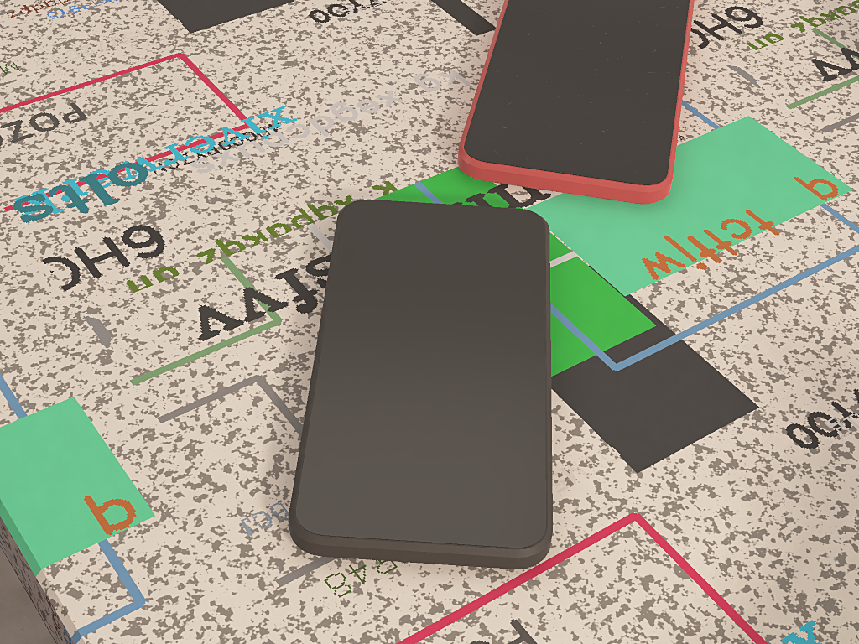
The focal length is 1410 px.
<question>What distance is the phone at column 430, row 390 from the camera at (m)? Return JSON.</question>
<answer>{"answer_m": 0.416}</answer>
<question>Which sits closer to the camera, the surface at column 595, row 91 or the surface at column 497, row 519, in this frame? Return JSON.</question>
<answer>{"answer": "surface at column 497, row 519"}</answer>
<question>How far off is the surface at column 381, row 351 from whoever took this picture (m)? Return JSON.</question>
<answer>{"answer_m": 0.427}</answer>
<question>Find the depth of the surface at column 425, row 484. (in m) Return JSON.</question>
<answer>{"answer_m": 0.389}</answer>
<question>How far away from the viewer does the surface at column 0, row 525 sit (m)? Return JSON.</question>
<answer>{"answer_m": 0.396}</answer>
<question>How far from the camera would you say the surface at column 538, row 484 is (m)? Return JSON.</question>
<answer>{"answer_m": 0.391}</answer>
<question>Find the distance between the surface at column 639, row 443 and the camera. (in m) Return JSON.</question>
<answer>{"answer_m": 0.414}</answer>
